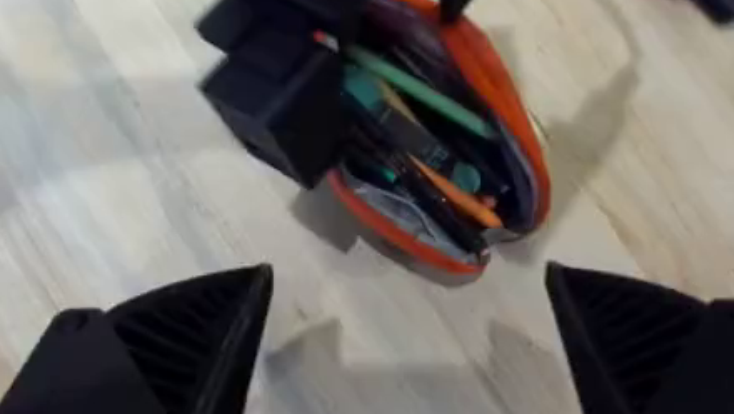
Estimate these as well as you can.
For this image, is point <536, 409> less than 30 inches away from the camera? Yes or no?
=> yes
Compare the depth of point <516, 179> and point <252, 12>; which is closer to the camera?
=> point <252, 12>
How far is point <274, 219> from where the picture was taken? (in inches) A rough figure will do.
=> 16
Point <566, 386> is how far from the camera? (in inches) A rough figure will do.
=> 16
What's the z-distance of point <42, 206> from the camera? (in inches) A rough figure will do.
=> 16
What's the spatial distance between point <516, 179> and point <274, 219>? (in inches) A rough figure will do.
=> 6
